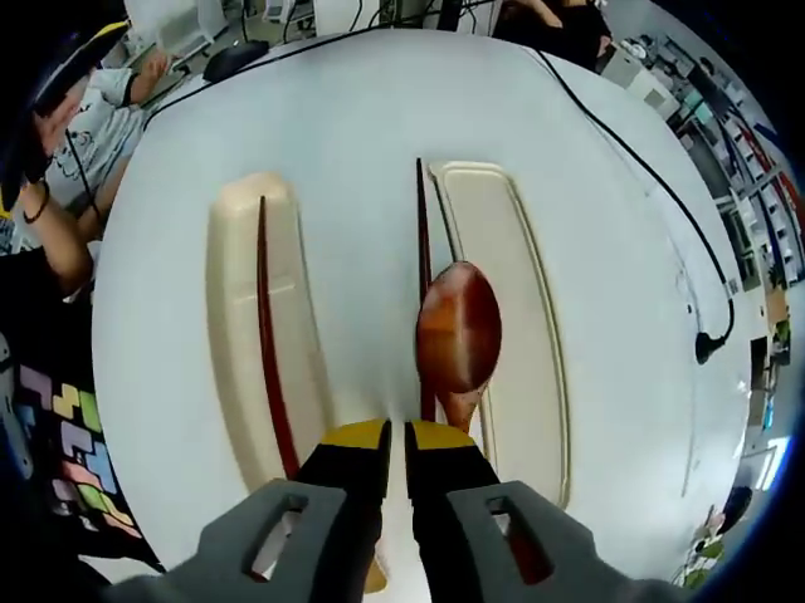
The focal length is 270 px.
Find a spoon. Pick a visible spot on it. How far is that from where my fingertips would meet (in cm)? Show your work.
Where the fingertips would meet: pixel (421, 408), depth ≈ 12.8 cm
Spoon: pixel (457, 333), depth ≈ 11.1 cm
Ahead = object depth - fingertip depth = 11.1 - 12.8 = -1.7 cm
Right of the fingertips ≈ 1.3 cm
Down from the fingertips ≈ -4.1 cm
Straight-line distance = √(ahead² + right² + down²) = √((-1.7)² + 1.3² + (-4.1)²) = 4.6 cm
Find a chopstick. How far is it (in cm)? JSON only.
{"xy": [421, 239], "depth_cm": 14.4}
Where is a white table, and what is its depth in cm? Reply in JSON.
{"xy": [376, 113], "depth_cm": 17.0}
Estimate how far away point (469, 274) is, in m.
0.113
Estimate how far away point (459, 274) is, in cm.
11.4
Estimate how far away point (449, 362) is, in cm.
11.0
